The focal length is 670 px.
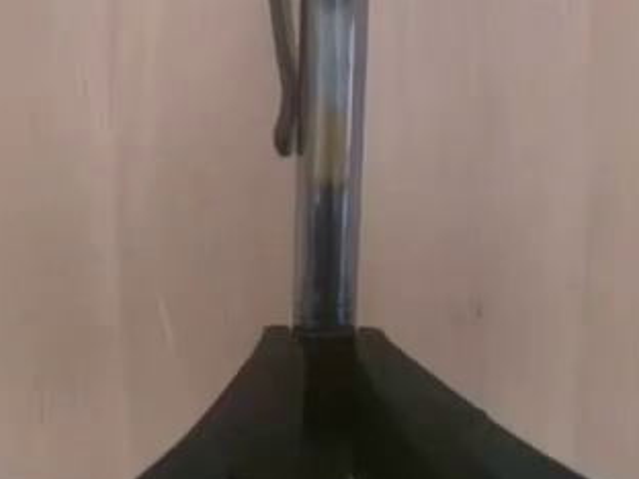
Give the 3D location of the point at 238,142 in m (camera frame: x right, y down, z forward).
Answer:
(-0.015, -0.018, 0.120)

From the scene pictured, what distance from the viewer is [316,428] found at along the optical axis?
97 millimetres

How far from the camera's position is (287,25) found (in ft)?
0.391

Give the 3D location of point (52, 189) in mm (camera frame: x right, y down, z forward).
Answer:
(-49, -9, 117)

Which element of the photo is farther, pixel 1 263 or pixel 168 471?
pixel 1 263

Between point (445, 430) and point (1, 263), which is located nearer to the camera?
point (445, 430)

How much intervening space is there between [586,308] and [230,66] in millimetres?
81

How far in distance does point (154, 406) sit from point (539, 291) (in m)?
0.076

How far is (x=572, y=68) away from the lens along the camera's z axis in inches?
4.96

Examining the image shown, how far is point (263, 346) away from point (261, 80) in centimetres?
4.9

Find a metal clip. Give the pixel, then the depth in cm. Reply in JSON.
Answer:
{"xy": [281, 33], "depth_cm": 11.9}

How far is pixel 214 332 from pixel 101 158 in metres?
0.038

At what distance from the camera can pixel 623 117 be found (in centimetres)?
12.8

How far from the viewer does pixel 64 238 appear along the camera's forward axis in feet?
0.389

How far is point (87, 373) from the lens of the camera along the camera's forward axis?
4.78 inches

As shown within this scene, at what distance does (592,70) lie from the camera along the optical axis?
0.126m

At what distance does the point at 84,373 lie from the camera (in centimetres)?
12.1
